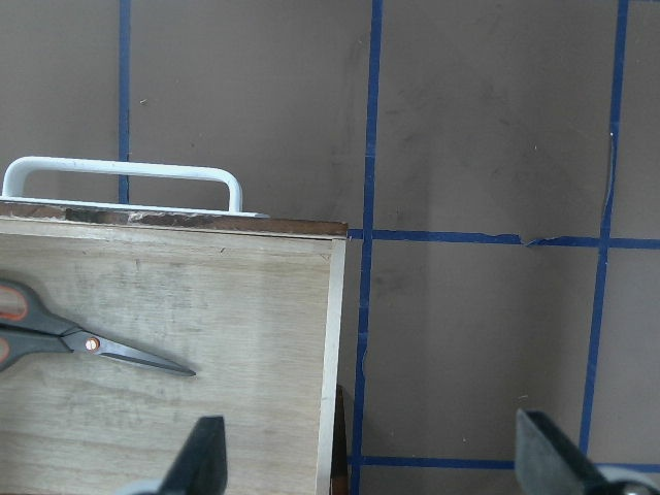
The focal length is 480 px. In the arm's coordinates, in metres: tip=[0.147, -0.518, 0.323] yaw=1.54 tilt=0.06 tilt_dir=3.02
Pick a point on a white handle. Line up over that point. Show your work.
White handle: at (22, 167)
Spot straight below the gripper: (345, 293)
Error right in the picture: about -0.226 m
Error up in the picture: about 0.113 m
Picture right, in the arm's axes = (cos(yaw), sin(yaw)) = (cos(1.54), sin(1.54)) = (0.031, 1.000)
Picture up, in the arm's axes = (-sin(yaw), cos(yaw)) = (-1.000, 0.031)
Move = error right * picture right + error up * picture up = -0.226 * (0.031, 1.000) + 0.113 * (-1.000, 0.031) = (-0.120, -0.222) m
New position = tip + move = (0.147, -0.518) + (-0.120, -0.222) = (0.027, -0.740) m
Length of the move = sqrt((-0.120)^2 + (-0.222)^2) = 0.252 m
Already lined up (within 0.02 m)? 0.252 >= 0.02, so no
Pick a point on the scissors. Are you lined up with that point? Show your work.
Scissors: at (31, 329)
Spot straight below the gripper: (345, 293)
Error right in the picture: about -0.239 m
Error up in the picture: about -0.005 m
Picture right, in the arm's axes = (cos(yaw), sin(yaw)) = (cos(1.54), sin(1.54)) = (0.031, 1.000)
Picture up, in the arm's axes = (-sin(yaw), cos(yaw)) = (-1.000, 0.031)
Move = error right * picture right + error up * picture up = -0.239 * (0.031, 1.000) + (-0.005) * (-1.000, 0.031) = (-0.002, -0.239) m
New position = tip + move = (0.147, -0.518) + (-0.002, -0.239) = (0.145, -0.757) m
Length of the move = sqrt((-0.002)^2 + (-0.239)^2) = 0.239 m
Lined up (within 0.02 m)? 0.239 >= 0.02, so no
